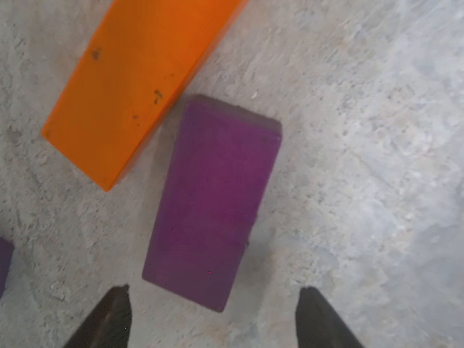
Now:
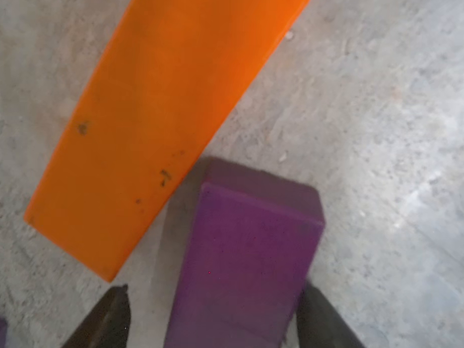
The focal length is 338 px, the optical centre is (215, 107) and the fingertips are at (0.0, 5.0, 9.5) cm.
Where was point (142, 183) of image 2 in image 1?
[139, 101]
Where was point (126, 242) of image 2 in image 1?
[123, 155]
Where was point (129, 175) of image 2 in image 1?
[130, 95]
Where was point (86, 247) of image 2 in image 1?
[90, 160]
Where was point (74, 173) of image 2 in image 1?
[86, 92]
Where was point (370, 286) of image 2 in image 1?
[323, 211]
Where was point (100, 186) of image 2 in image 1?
[105, 104]
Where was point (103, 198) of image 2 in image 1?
[107, 115]
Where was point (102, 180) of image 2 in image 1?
[108, 99]
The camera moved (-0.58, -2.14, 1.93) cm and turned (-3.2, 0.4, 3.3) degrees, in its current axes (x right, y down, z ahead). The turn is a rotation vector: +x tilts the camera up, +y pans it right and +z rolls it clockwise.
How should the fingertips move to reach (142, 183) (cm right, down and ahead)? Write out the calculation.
In image 1: (139, 101)
Lens distortion: small
With the camera's turn undone = (139, 101) rotated by (3.2, -0.4, -3.3) degrees = (136, 87)
Parallax in y = 87 - 183 = -96 px
Pixels from centre = 87 - 107 = -20 px
Depth = (focal length * move down - pixels from centre * move ahead) / parallax = (338 * (-2.14) - (-20) * 1.93) / (-96) = (-723.32 - (-38.6)) / (-96) = -684.72 / (-96) = 7.1 cm
Right of the camera = (x - centre x) * depth / focal length = (142 - 215) * 7.1 / 338 = -1.5 cm
Down from the camera = (y - centre y) * depth / focal length = (183 - 107) * 7.1 / 338 = 1.6 cm
From the fingertips = (right, down, depth) - fingertips = (-1.5, 1.6, 7.1) - (0.0, 5.0, 9.5) = (-1.5, -3.4, -2.4) cm
If I closed now, would that point be between the fingertips? no
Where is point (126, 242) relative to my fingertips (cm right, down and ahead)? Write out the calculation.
In image 1: (123, 155)
Lens distortion: small
With the camera's turn undone = (123, 155) rotated by (3.2, -0.4, -3.3) degrees = (123, 141)
Parallax in y = 141 - 242 = -101 px
Pixels from centre = 141 - 107 = 34 px
Depth = (focal length * move down - pixels from centre * move ahead) / parallax = (338 * (-2.14) - 34 * 1.93) / (-101) = (-723.32 - 65.62) / (-101) = -788.94 / (-101) = 7.8 cm
Right of the camera: about -2.0 cm
Down from the camera: about 2.9 cm
From the fingertips = (right, down, depth) - fingertips = (-2.0, 2.9, 7.8) - (0.0, 5.0, 9.5) = (-2.0, -2.1, -1.7) cm
If I closed now, would that point be between the fingertips? no
